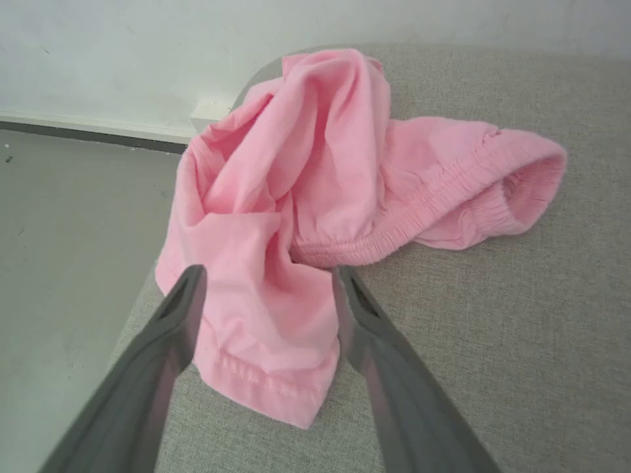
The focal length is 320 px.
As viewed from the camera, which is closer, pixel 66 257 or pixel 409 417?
pixel 409 417

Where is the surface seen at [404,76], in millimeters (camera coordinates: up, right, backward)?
(144, 79, -297)

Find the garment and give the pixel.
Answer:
[289,196]

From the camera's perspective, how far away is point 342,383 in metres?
0.175

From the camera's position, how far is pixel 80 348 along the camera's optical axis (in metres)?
0.589

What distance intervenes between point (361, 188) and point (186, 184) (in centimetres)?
9.7

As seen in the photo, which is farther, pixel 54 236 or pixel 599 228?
pixel 54 236

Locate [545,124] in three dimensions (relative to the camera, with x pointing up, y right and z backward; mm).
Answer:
(82, 167, -247)

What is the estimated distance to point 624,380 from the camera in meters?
0.158

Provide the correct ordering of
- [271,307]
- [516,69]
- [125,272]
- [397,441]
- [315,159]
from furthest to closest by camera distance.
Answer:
1. [125,272]
2. [516,69]
3. [315,159]
4. [271,307]
5. [397,441]

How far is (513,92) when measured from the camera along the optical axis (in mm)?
273

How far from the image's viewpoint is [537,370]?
0.543 ft

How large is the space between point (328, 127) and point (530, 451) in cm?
17.8

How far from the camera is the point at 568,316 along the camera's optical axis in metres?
0.175

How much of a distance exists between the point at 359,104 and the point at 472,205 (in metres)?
0.078

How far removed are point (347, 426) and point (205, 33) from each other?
0.555 metres

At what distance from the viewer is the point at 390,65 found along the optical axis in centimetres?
30.7

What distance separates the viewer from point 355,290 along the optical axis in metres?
0.094
